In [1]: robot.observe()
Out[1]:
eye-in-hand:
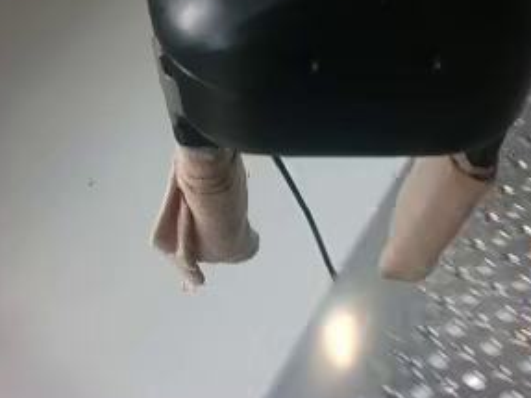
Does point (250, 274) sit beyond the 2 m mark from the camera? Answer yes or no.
No
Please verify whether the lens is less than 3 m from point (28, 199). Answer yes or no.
Yes
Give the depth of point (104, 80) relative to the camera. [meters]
1.55 m
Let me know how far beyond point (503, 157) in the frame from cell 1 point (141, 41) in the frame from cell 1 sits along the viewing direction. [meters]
1.24 m
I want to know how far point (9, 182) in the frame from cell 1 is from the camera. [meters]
1.46 m
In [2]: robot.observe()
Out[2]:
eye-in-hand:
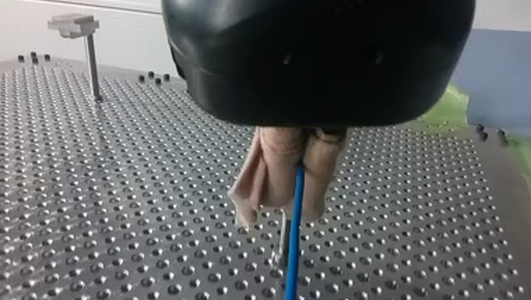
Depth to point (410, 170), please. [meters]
0.47 m
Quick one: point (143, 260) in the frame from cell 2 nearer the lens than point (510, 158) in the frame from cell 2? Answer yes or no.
Yes
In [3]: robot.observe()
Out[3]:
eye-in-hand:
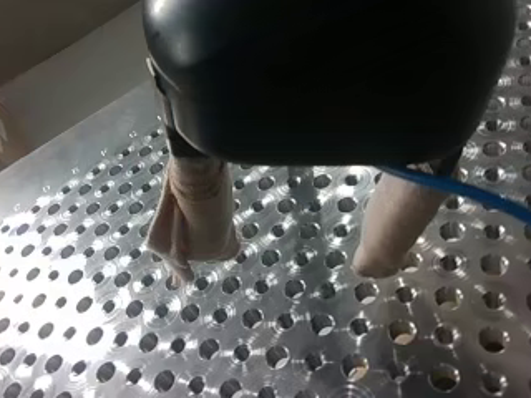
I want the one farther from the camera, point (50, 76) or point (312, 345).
Point (50, 76)
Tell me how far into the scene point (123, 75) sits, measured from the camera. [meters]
1.90 m
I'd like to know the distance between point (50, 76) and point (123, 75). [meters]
0.42 m
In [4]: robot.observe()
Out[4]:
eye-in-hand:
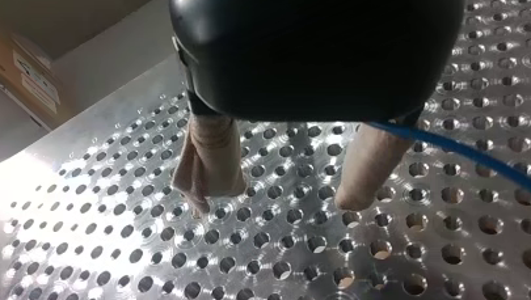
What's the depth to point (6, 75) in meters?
1.29 m
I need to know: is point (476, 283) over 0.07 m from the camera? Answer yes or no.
Yes
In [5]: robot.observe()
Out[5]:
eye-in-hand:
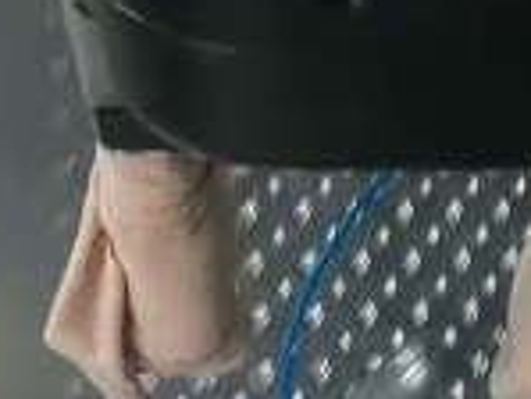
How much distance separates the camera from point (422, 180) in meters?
0.41 m
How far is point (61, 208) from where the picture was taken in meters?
0.38 m
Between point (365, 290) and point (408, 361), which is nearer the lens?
Point (408, 361)
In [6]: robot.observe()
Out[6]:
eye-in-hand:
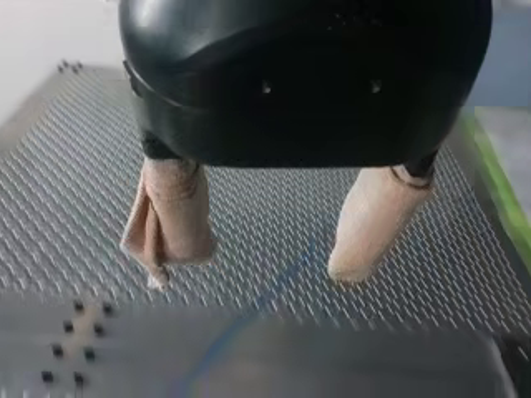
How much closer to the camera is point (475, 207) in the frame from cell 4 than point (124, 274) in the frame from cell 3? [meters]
0.07 m
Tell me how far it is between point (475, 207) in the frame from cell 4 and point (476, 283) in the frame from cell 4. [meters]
0.03 m
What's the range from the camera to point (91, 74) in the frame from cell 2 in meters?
0.59 m
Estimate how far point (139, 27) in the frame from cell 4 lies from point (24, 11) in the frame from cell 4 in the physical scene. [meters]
0.57 m
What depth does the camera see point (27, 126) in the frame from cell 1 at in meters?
1.54 m
